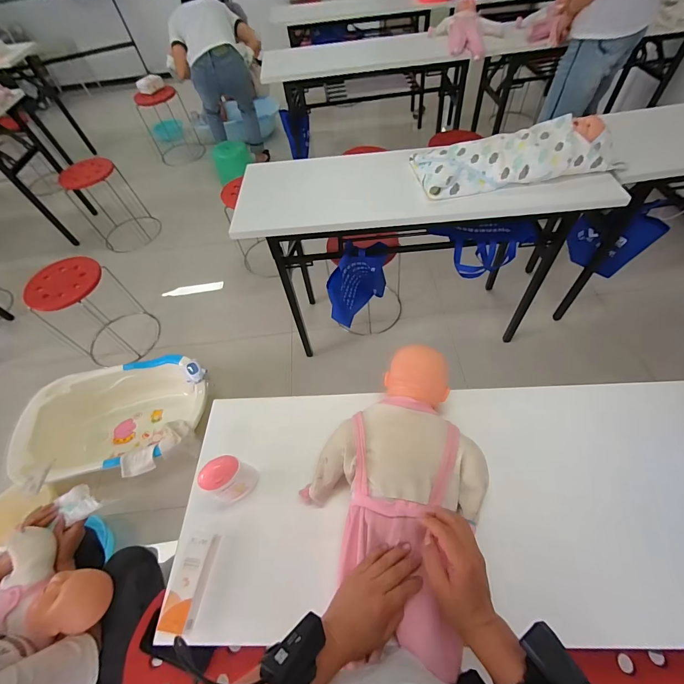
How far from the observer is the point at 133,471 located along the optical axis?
1.211m

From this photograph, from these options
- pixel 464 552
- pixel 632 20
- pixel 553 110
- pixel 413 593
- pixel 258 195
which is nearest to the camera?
pixel 464 552

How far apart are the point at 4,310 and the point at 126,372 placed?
110.4 cm

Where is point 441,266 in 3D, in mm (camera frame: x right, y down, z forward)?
(526, -388, 1729)

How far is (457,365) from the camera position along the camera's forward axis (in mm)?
1531

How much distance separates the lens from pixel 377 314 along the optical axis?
1689 millimetres

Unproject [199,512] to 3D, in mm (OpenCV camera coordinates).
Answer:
(-247, 301, 589)

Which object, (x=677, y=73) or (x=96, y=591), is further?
(x=677, y=73)

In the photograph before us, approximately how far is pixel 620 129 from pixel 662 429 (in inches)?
73.42

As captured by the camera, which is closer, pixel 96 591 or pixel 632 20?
pixel 96 591

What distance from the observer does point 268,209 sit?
1198mm

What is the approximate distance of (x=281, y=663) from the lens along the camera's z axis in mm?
329

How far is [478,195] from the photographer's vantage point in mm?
1072

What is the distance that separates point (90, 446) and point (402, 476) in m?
1.485

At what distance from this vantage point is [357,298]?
1.305 m

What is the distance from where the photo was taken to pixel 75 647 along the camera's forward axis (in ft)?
2.320

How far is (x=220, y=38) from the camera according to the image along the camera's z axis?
1999mm

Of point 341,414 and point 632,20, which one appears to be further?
point 632,20

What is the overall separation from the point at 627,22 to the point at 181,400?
8.143ft

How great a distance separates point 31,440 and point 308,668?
58.31 inches

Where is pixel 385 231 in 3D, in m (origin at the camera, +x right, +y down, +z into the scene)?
(0.159, -0.392, 1.198)

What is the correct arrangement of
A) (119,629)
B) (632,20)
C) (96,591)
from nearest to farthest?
1. (96,591)
2. (119,629)
3. (632,20)

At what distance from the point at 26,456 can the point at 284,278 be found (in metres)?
1.164
